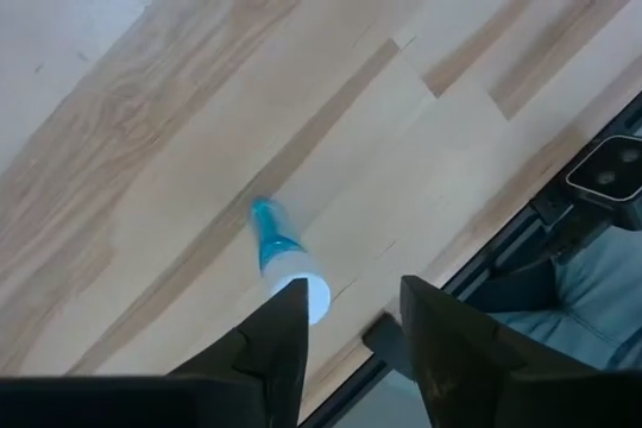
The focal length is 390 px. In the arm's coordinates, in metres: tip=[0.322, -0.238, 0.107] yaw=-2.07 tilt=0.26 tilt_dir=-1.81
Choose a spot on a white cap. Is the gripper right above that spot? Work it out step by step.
White cap: at (291, 265)
Spot straight below the gripper: (290, 196)
Gap right in the image ≈ -0.012 m
Gap up in the image ≈ -0.007 m
Image right, in the arm's axes = (cos(yaw), sin(yaw)) = (cos(-2.07), sin(-2.07)) = (-0.479, -0.878)
Image up, in the arm's axes = (-sin(yaw), cos(yaw)) = (0.878, -0.479)
Move = gap right × image right + gap up × image up = -0.012 × (-0.479, -0.878) + (-0.007) × (0.878, -0.479) = (0.000, 0.014) m
Target = tip + move = (0.322, -0.238) + (0.000, 0.014) = (0.322, -0.224) m
Length of the move = √(0.000² + 0.014²) = 0.014 m
Lined up (within 0.02 m)? 0.014 < 0.02, so yes
